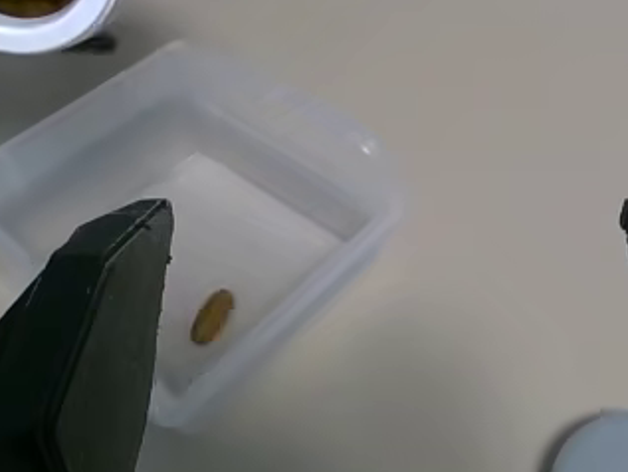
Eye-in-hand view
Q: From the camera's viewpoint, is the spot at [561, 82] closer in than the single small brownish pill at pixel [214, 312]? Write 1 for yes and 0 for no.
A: 0
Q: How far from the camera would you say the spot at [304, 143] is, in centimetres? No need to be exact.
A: 27 centimetres.
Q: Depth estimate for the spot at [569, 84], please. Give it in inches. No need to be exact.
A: Somewhere near 12 inches.
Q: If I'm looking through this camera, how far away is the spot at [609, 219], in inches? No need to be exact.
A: The camera is 10 inches from the spot at [609, 219].
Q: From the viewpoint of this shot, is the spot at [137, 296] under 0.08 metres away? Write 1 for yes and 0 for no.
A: 0
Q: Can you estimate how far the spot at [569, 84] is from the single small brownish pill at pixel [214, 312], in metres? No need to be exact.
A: Close to 0.17 metres.
